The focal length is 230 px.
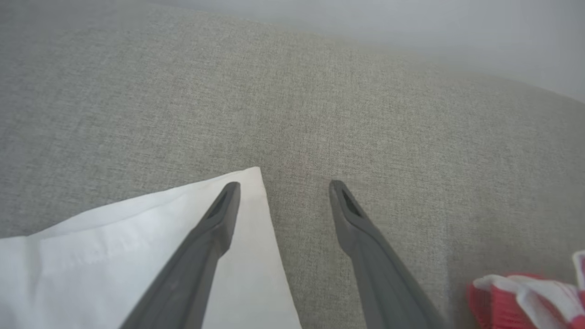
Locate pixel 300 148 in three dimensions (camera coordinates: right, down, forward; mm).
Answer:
(6, -9, 138)

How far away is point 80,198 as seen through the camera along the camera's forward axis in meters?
0.109

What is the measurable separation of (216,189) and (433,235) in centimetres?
12.9

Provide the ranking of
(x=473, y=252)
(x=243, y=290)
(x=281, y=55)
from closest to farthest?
(x=243, y=290) < (x=473, y=252) < (x=281, y=55)

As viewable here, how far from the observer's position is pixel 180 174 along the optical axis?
121 mm

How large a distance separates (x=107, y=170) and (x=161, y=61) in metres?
0.079

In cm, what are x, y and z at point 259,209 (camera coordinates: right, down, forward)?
(-1.7, 2.5, 12.1)

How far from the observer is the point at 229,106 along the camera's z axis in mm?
141

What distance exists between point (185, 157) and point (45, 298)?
3.42 inches

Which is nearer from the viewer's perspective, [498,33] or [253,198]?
[253,198]

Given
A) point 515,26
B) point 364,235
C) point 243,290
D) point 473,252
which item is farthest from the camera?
point 515,26

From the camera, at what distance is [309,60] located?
0.168 meters

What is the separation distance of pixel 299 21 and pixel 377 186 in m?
0.278

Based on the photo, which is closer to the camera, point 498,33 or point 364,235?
point 364,235

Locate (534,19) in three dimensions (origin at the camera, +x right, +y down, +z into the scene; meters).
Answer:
(0.301, -0.178, 0.256)

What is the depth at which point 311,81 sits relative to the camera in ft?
0.524

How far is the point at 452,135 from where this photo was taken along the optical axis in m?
0.162

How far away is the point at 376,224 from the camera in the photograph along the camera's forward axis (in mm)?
129

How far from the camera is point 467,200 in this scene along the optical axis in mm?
144

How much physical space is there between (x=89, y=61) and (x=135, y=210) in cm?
10.8

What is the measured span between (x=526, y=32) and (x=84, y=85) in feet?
1.550

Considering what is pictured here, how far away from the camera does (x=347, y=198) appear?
9.2 centimetres

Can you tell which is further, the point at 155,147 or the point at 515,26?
the point at 515,26
